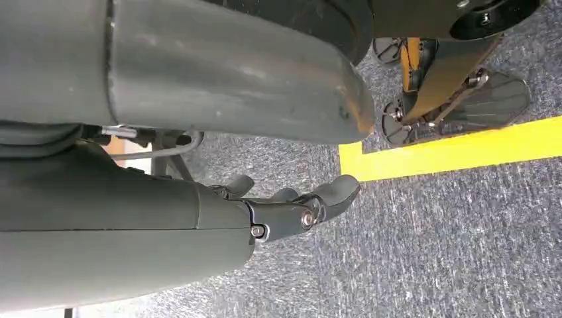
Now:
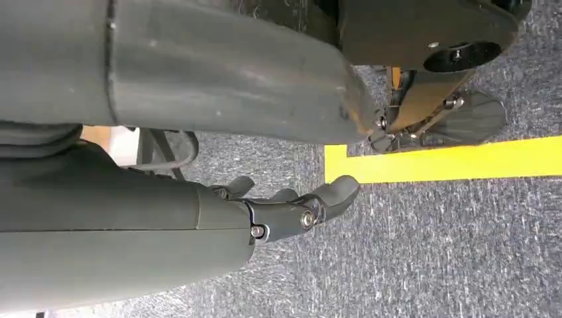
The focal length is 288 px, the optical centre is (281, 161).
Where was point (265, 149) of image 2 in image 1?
[278, 154]
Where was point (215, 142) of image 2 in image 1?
[226, 152]
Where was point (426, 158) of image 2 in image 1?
[447, 146]
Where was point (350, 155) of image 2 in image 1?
[365, 151]
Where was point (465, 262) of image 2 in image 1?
[501, 253]
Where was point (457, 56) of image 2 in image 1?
[485, 20]
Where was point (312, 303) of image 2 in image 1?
[339, 309]
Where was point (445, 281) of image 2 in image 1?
[481, 276]
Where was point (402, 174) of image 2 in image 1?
[422, 166]
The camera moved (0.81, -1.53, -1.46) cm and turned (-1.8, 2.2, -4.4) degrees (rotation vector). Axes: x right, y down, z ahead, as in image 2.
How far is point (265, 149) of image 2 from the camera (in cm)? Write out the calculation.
In image 1: (278, 154)
Lens distortion: small
Without the rotation = (278, 154) rotated by (1.8, -2.2, 4.4) degrees = (268, 144)
Parallax in y = 144 − 149 = -5 px, too small to triangulate
Estimated depth ≈ 88.6 cm
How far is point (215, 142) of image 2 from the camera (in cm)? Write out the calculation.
In image 1: (226, 152)
Lens distortion: small
Without the rotation = (226, 152) rotated by (1.8, -2.2, 4.4) degrees = (216, 138)
Parallax in y = 138 − 142 = -4 px, too small to triangulate
Estimated depth ≈ 104.0 cm
